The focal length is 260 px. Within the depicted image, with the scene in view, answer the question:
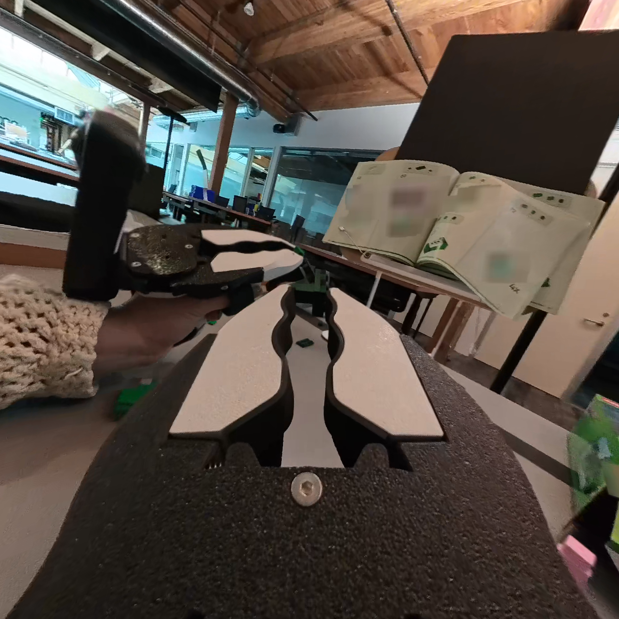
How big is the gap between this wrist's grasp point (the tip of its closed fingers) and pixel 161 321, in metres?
0.14

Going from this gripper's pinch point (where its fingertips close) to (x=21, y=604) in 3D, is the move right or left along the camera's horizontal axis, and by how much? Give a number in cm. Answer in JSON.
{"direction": "left", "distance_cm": 4.4}

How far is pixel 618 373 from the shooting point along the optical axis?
2.61 metres

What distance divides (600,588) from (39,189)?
4.892 ft

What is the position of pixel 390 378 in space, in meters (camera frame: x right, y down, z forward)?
(0.024, 0.020, 0.078)

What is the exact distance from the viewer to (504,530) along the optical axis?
0.05 meters

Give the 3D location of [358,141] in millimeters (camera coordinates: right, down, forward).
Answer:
(827, -2840, 4395)

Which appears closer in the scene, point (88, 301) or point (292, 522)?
point (292, 522)

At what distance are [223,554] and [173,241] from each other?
8.64 inches

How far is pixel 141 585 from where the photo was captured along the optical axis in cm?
3.8

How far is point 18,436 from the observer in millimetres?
162

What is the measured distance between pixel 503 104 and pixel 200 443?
0.62 metres

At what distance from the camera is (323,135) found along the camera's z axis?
4.89 metres

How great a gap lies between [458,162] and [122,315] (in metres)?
0.53

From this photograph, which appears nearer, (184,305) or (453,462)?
(453,462)

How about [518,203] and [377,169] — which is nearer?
[518,203]

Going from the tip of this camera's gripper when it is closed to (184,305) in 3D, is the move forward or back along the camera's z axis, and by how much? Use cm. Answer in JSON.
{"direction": "forward", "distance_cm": 7.0}

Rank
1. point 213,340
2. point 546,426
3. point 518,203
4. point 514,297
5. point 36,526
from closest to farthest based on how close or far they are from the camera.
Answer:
point 213,340 → point 36,526 → point 514,297 → point 518,203 → point 546,426

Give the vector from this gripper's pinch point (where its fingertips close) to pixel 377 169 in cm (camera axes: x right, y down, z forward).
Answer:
(12.8, -25.6, 34.8)

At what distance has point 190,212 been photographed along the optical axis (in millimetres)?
4248

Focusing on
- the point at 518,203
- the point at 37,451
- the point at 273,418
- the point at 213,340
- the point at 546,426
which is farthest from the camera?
the point at 546,426

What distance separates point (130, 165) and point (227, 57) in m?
5.99

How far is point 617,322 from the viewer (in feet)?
8.44

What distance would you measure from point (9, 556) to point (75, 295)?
14.0cm

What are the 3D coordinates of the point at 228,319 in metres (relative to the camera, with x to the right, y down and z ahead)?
(-0.135, 0.016, 0.430)

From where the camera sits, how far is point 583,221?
0.36 meters

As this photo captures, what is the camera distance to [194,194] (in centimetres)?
381.4
